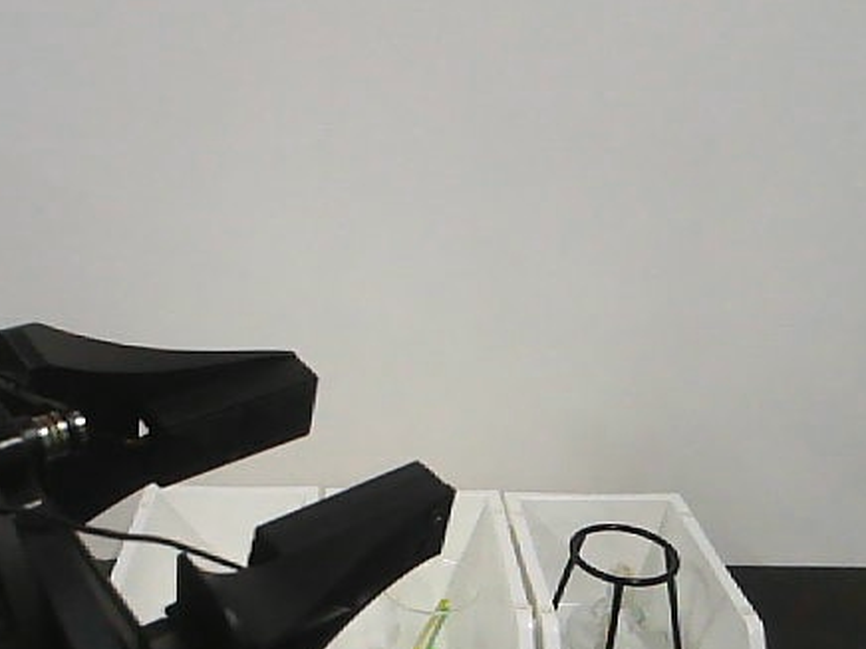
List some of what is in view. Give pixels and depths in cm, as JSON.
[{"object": "black wire tripod stand", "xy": [573, 546], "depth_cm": 85.8}]
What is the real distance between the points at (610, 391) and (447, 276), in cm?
18.4
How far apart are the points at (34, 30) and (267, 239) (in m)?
0.24
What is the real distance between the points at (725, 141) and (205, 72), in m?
0.42
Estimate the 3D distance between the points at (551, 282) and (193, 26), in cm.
35.9
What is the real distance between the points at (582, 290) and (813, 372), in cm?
23.0
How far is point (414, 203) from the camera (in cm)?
81.8
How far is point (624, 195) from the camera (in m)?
0.81
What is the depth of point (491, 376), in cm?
87.8
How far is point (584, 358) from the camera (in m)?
0.87
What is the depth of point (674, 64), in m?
0.77
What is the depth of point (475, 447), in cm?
90.7
